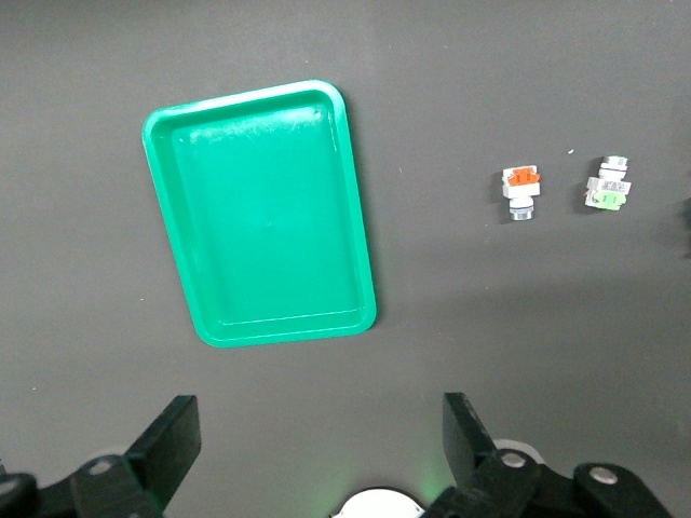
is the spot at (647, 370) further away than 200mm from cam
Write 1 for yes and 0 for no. 1
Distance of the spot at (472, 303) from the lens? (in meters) roughly 0.575m
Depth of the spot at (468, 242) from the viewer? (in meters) roughly 0.552m
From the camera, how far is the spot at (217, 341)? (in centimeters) roughly 60.1cm
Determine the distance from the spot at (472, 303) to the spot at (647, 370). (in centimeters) roughly 26.2cm
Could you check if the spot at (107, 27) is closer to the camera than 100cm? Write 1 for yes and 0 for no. 1
